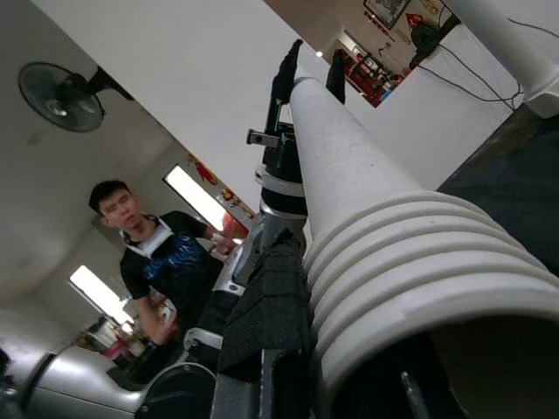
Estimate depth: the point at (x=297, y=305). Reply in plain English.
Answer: From the lens, the point at (x=297, y=305) is about 0.07 m away.
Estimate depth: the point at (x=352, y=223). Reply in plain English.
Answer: From the lens, the point at (x=352, y=223) is about 0.08 m away.
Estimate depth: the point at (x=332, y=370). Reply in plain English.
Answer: From the lens, the point at (x=332, y=370) is about 0.07 m away.
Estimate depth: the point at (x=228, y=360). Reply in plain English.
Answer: From the lens, the point at (x=228, y=360) is about 0.07 m away.
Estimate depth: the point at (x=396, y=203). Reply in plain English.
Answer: From the lens, the point at (x=396, y=203) is about 0.08 m away.
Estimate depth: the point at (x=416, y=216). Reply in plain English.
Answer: From the lens, the point at (x=416, y=216) is about 0.08 m away.
